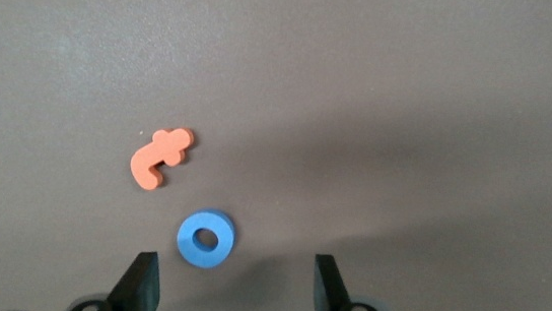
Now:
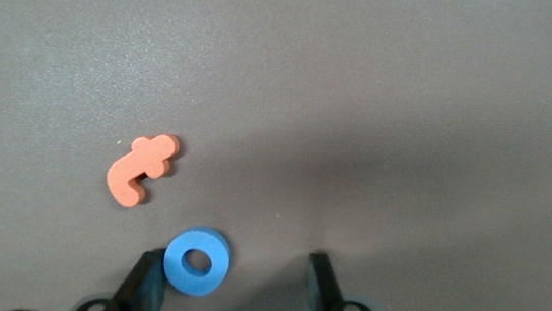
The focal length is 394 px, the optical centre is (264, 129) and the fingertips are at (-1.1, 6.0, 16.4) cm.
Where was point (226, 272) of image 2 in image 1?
[231, 248]
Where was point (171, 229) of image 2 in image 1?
[185, 209]
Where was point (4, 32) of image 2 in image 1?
[44, 32]
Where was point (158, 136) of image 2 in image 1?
[176, 130]
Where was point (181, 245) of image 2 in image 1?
[192, 224]
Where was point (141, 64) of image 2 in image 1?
[162, 65]
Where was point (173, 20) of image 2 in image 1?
[191, 27]
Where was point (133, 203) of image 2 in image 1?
[152, 186]
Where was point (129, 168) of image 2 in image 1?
[150, 156]
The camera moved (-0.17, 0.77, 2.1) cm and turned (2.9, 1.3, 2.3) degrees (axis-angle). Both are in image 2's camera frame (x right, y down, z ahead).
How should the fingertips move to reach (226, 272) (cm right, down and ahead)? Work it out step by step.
Same point in image 1: (231, 248)
Lens distortion: small
Corrected for the turn = (231, 248) rotated by (-2.9, -1.3, -2.3) degrees = (227, 272)
Shift in x = 227 - 226 = 1 px, too small to triangulate
Depth ≈ 15.0 cm
Right of the camera = (x - centre x) × depth / focal length = (226 - 264) × 15.0 / 394 = -1.4 cm
Down from the camera = (y - centre y) × depth / focal length = (272 - 129) × 15.0 / 394 = 5.4 cm
From the fingertips = (right, down, depth) - fingertips = (-1.4, 5.4, 15.0) - (-1.1, 6.0, 16.4) = (-0.3, -0.6, -1.4) cm
If I closed now, would that point be between the fingertips? yes
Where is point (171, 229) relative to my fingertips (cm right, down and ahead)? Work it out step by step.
Same point in image 1: (185, 209)
Lens distortion: small
Corrected for the turn = (185, 209) rotated by (-2.9, -1.3, -2.3) degrees = (178, 234)
Shift in x = 178 - 171 = 7 px, too small to triangulate
Depth ≈ 15.8 cm
Right of the camera = (x - centre x) × depth / focal length = (171 - 264) × 15.8 / 394 = -3.7 cm
Down from the camera = (y - centre y) × depth / focal length = (229 - 129) × 15.8 / 394 = 4.0 cm
From the fingertips = (right, down, depth) - fingertips = (-3.7, 4.0, 15.8) - (-1.1, 6.0, 16.4) = (-2.6, -2.0, -0.6) cm
If I closed now, would that point be between the fingertips? no
